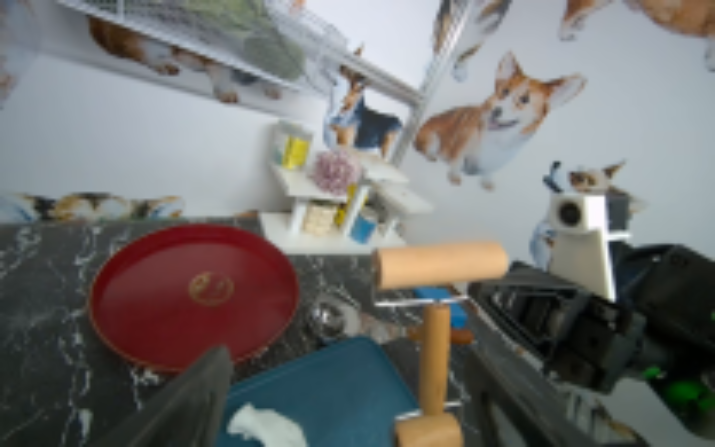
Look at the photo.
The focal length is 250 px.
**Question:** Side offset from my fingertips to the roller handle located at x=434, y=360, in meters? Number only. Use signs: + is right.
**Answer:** 0.068

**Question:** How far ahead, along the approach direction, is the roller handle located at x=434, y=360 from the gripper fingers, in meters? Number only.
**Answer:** 0.069

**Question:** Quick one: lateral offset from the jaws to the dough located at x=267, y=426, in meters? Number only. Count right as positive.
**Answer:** -0.097

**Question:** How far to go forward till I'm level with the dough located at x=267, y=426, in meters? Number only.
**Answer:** 0.098

